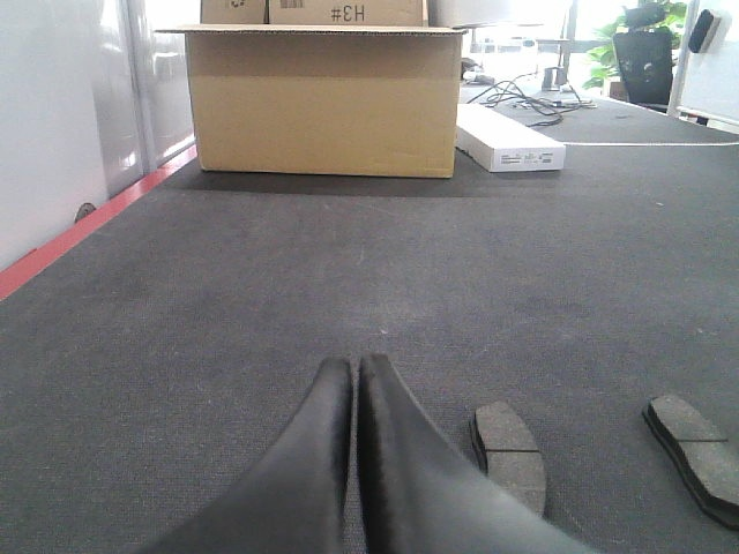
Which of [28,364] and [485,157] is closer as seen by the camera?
[28,364]

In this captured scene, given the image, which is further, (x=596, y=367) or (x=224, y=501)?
(x=596, y=367)

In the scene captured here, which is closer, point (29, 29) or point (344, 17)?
point (29, 29)

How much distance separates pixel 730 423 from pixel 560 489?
0.485 feet

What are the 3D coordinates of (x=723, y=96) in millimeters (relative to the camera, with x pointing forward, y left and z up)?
(1515, -977, 414)

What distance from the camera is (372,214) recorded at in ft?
2.68

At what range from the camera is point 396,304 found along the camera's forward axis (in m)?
0.55

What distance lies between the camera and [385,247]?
69.1cm

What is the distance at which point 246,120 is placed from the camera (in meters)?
0.98

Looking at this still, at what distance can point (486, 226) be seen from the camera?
76.7 centimetres

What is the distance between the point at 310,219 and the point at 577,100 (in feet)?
4.98

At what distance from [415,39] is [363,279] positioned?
1.605 feet

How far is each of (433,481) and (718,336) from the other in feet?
1.72

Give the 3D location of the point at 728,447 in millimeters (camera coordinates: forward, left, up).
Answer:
(348, -227, -119)

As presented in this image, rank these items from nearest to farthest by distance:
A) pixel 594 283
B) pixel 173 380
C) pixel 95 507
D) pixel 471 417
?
pixel 95 507 → pixel 471 417 → pixel 173 380 → pixel 594 283

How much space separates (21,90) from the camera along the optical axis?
0.69 metres

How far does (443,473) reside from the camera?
0.08 m

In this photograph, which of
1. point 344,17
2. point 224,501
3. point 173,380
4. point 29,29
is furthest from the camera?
point 344,17

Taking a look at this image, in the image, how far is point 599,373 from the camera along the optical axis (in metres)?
0.44

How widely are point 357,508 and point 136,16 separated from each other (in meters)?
1.00

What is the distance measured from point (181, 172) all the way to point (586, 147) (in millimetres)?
863

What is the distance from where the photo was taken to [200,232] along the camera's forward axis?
2.427 ft

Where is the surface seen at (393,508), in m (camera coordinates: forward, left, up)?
(0.070, -0.005, -0.031)
